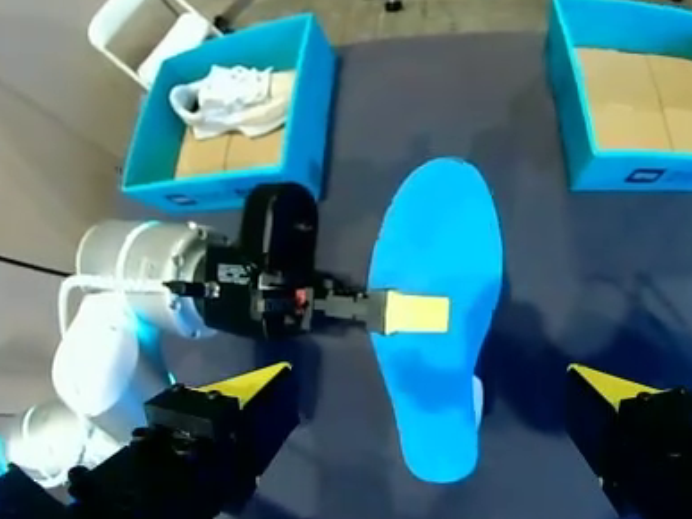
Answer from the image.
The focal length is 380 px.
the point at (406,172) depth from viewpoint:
59 cm
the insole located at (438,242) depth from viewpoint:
24 cm
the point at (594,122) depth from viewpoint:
49 cm
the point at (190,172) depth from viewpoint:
74 cm
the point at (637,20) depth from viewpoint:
40 cm
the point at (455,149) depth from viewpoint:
57 cm
